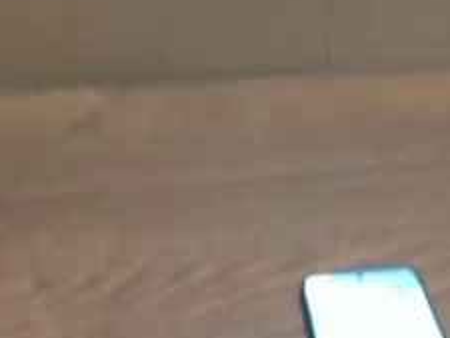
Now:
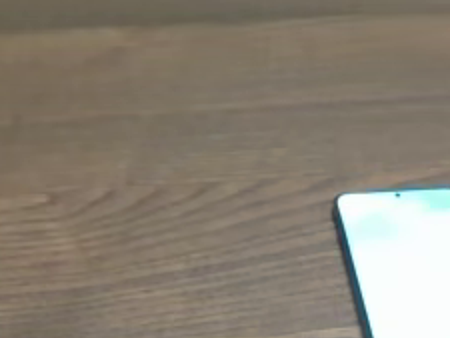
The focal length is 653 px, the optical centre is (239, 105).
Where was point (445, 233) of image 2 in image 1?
[400, 316]
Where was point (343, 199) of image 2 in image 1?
[309, 280]
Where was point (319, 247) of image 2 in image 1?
[287, 333]
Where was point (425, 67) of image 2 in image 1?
[387, 132]
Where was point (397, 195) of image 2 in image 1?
[358, 275]
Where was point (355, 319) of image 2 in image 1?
out of view
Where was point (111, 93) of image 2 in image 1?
[90, 164]
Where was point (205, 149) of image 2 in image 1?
[181, 227]
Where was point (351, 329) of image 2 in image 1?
out of view
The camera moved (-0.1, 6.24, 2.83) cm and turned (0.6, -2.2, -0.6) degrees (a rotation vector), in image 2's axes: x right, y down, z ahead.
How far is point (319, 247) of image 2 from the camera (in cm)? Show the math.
Same point in image 1: (287, 333)
Lens distortion: small
Corrected for the turn = (287, 333) rotated by (-0.6, 2.2, 0.6) degrees = (310, 342)
Shift in y = 342 - 247 = 95 px
Pixels from centre = 342 - 105 = 237 px
Depth = (focal length * move down - pixels from centre * move ahead) / shift = (653 * 6.24 - 237 * 2.83) / 95 = (4074.72 - 670.71) / 95 = 3404.01 / 95 = 35.8 cm
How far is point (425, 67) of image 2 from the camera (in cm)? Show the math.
Same point in image 1: (387, 132)
Lens distortion: small
Corrected for the turn = (387, 132) rotated by (-0.6, 2.2, 0.6) degrees = (413, 141)
Shift in y = 141 - 67 = 74 px
Pixels from centre = 141 - 105 = 36 px
Depth = (focal length * move down - pixels from centre * move ahead) / shift = (653 * 6.24 - 36 * 2.83) / 74 = (4074.72 - 101.88) / 74 = 3972.84 / 74 = 53.7 cm
